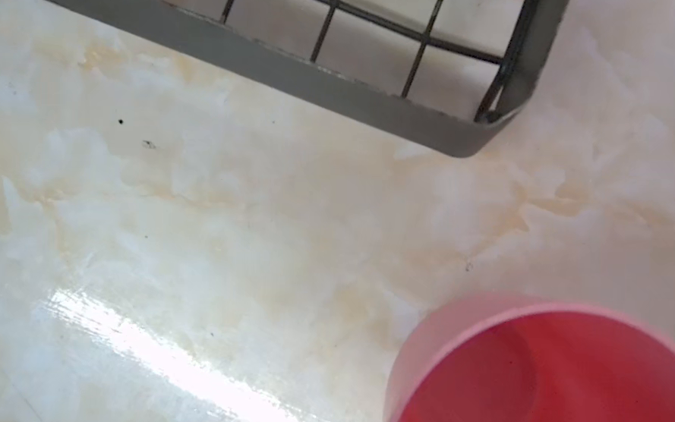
Find the distance between pixel (154, 105) and the camera.
Answer:
22.1 cm
What's the depth of the pale marbled desk at pixel (126, 231) in this frame?
Answer:
21.9 cm
Guess how far pixel (673, 146) is from the lens.
Answer:
20.0 cm
Is the camera more than 10 cm away from pixel (367, 40)?
Answer:
yes
Need depth of pixel (80, 155) from the camera.
Answer:
22.3 cm
What's the range from the camera to pixel (474, 188)?
Answer:
20.6 cm
